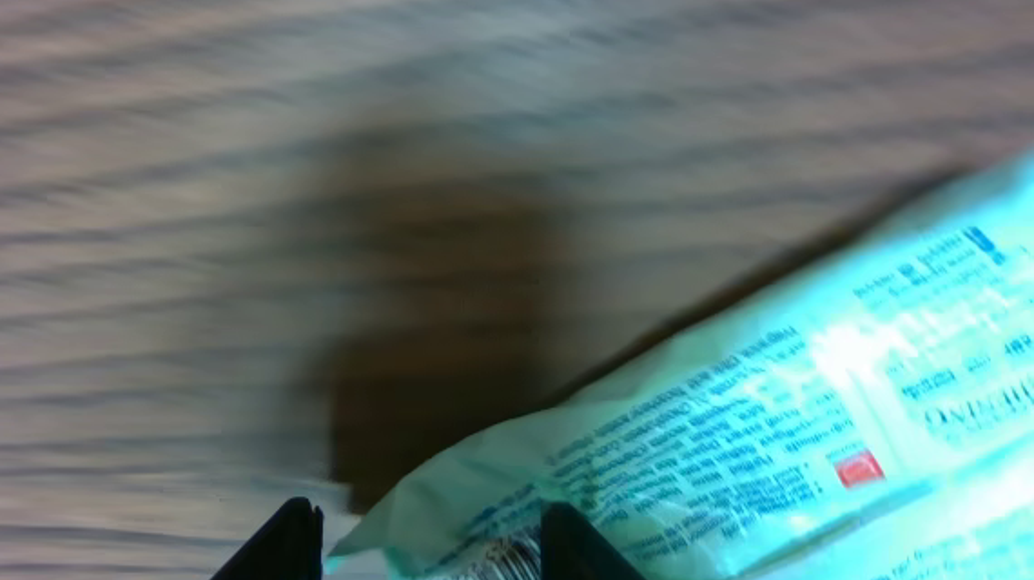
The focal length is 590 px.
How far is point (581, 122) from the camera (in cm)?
9.6
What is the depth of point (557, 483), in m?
0.10
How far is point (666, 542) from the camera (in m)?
0.10
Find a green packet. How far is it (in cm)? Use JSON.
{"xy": [849, 385], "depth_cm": 9.4}
